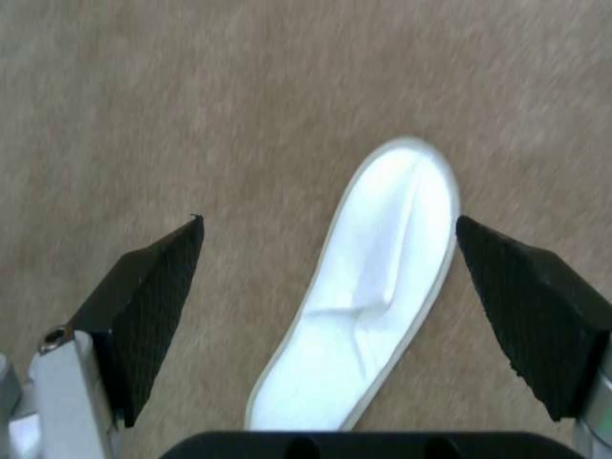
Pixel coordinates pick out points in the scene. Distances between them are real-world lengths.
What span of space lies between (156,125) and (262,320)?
1.038 ft

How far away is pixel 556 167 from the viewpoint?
1.036 ft

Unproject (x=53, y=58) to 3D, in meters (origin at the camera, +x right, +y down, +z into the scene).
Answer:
(-0.531, -0.266, 0.648)

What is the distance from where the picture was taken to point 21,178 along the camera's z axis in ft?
1.97

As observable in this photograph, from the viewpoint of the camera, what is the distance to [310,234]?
1.287 feet

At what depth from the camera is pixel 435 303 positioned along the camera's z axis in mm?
329

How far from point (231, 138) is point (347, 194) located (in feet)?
0.65

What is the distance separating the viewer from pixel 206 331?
41.5 centimetres

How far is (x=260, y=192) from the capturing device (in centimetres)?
42.8

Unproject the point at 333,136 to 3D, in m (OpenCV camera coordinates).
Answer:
(0.036, -0.090, 0.407)

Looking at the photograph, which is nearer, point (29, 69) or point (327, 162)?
point (327, 162)

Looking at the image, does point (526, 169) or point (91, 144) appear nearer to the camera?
point (526, 169)

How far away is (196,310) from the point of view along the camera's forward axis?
1.399 feet

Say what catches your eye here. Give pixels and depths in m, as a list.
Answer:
- slipper (370, 287): 0.331 m

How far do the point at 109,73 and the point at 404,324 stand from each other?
0.61 meters

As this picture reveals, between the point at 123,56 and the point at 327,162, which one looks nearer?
the point at 327,162

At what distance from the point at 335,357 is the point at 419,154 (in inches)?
7.47

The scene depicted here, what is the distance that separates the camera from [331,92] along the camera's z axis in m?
0.42
